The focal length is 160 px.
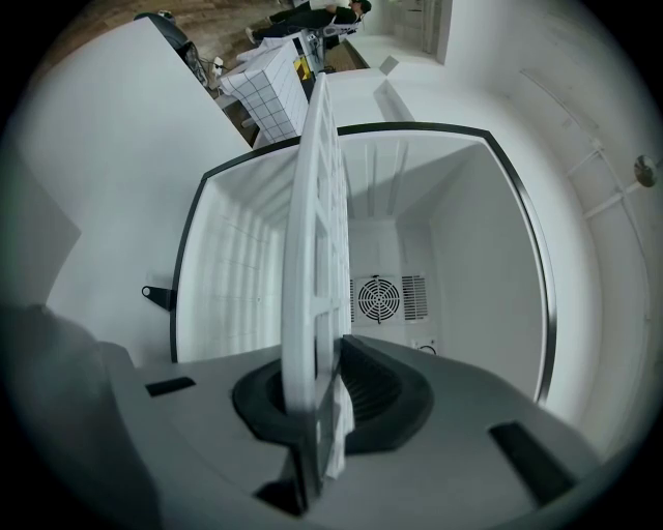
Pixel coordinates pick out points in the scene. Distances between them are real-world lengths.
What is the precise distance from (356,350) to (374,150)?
0.213m

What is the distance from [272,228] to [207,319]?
0.763 feet

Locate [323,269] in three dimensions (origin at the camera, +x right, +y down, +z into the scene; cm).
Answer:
(-0.7, 0.5, 9.3)

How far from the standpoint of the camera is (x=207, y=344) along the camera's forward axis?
6.94 inches

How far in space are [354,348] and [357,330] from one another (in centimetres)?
22.4

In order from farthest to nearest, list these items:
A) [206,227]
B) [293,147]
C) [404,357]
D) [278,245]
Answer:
1. [278,245]
2. [206,227]
3. [293,147]
4. [404,357]

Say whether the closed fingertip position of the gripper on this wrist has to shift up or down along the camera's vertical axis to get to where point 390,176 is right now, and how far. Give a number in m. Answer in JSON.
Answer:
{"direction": "up", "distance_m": 0.181}

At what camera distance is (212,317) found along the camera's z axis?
19.4cm

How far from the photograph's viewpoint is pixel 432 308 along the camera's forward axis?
28.0 cm

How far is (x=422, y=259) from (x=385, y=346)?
0.278m

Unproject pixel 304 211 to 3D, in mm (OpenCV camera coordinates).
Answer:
(-13, -22, 65)

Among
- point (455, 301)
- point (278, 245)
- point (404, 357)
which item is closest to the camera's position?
point (404, 357)

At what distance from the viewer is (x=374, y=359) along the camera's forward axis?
69 millimetres

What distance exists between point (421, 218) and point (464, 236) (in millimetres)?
129

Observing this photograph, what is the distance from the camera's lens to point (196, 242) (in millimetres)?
178

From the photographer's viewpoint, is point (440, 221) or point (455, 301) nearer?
point (455, 301)

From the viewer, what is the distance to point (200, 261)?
18.4 centimetres

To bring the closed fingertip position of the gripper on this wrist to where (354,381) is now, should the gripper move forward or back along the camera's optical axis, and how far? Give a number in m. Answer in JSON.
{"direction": "back", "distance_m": 0.024}

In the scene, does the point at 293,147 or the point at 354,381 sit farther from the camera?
the point at 293,147

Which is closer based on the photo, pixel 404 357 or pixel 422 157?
pixel 404 357

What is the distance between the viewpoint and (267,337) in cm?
30.4

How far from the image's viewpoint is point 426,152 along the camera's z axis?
0.162 meters

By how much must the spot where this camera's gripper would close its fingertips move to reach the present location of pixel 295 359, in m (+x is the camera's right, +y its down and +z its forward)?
(-0.008, -0.017, -0.055)

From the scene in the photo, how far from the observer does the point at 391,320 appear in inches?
11.37

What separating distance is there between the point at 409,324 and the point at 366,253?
0.172 m

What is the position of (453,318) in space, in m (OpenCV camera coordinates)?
(0.212, 0.101, 0.233)

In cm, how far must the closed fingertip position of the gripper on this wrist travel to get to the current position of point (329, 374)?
3.1
